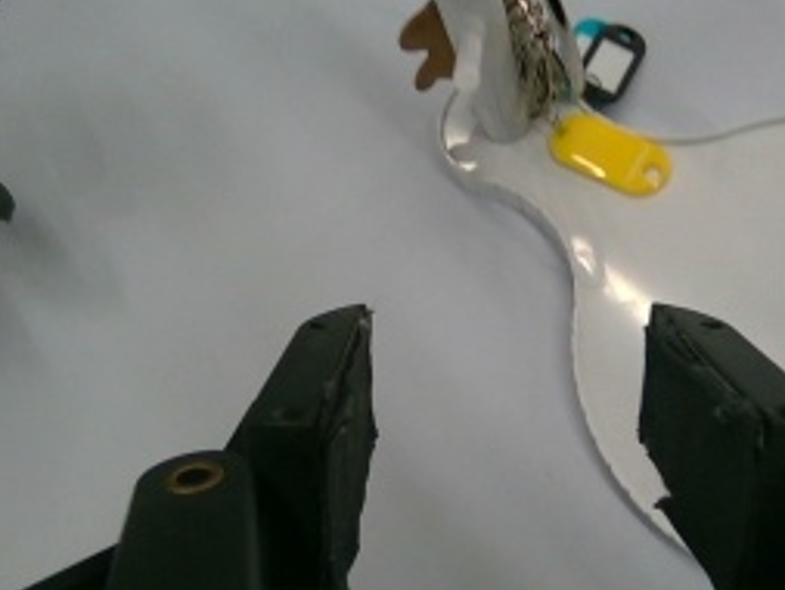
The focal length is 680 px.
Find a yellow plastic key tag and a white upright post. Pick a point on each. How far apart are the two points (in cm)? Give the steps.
Yellow plastic key tag: pixel (609, 153), depth: about 26.3 cm
White upright post: pixel (485, 41), depth: about 21.5 cm
Difference in the image plane: about 5.6 cm
Depth difference = 26.3 - 21.5 = 4.8 cm
Total distance = sqrt(difference in the image plane^2 + depth difference^2) = sqrt(5.6^2 + 4.8^2) = 7.4 cm
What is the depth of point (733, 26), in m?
0.274
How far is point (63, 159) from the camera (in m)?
0.349
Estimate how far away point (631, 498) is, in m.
0.237
